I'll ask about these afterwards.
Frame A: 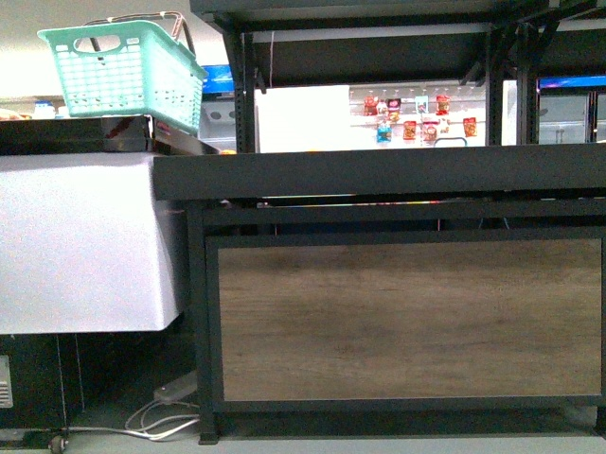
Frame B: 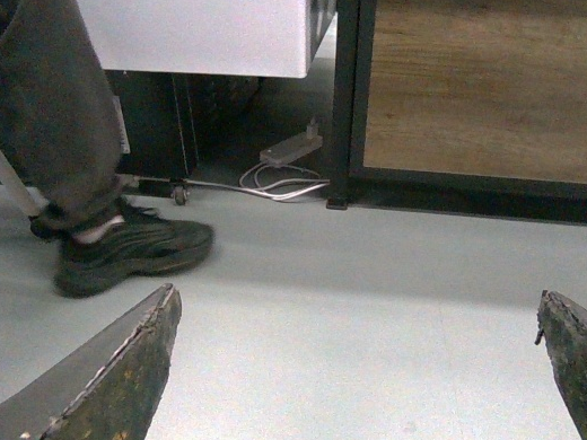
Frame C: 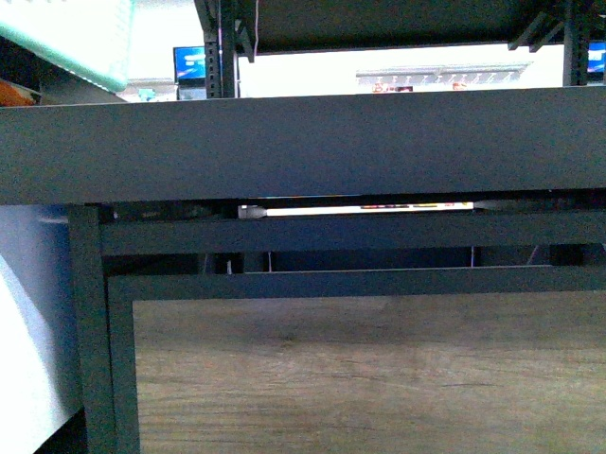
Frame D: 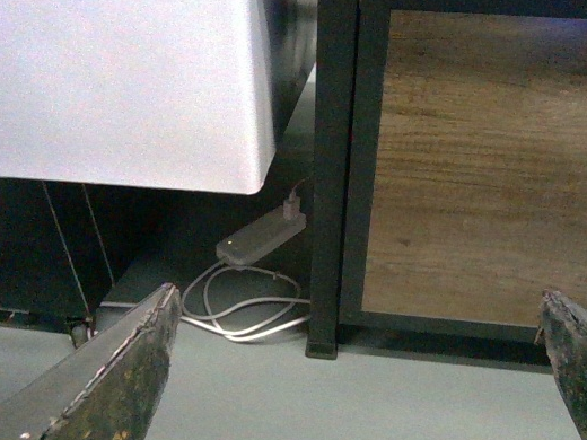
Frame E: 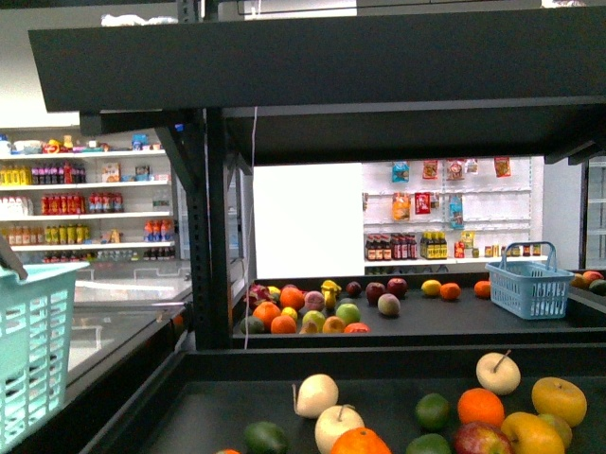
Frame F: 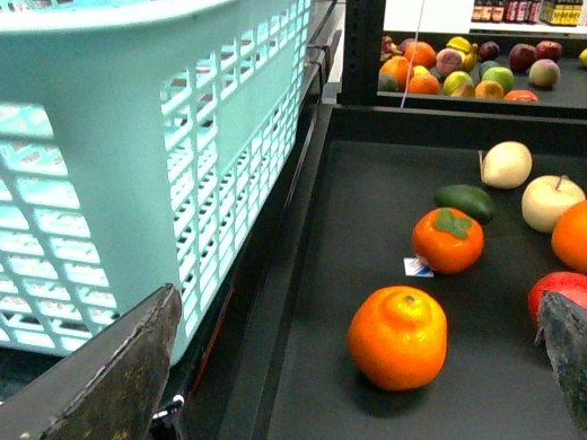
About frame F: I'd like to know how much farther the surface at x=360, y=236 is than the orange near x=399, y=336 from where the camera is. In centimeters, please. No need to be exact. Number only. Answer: 27
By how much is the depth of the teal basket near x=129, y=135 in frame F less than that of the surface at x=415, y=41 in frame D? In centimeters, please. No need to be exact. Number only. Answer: 26
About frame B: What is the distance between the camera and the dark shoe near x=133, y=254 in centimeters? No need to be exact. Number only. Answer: 88
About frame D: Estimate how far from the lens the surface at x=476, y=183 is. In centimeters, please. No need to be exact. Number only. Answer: 50
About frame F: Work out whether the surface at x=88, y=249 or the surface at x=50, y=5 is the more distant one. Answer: surface at x=50, y=5
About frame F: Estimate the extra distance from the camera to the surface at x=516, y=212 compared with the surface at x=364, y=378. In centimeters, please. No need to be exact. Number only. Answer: 26
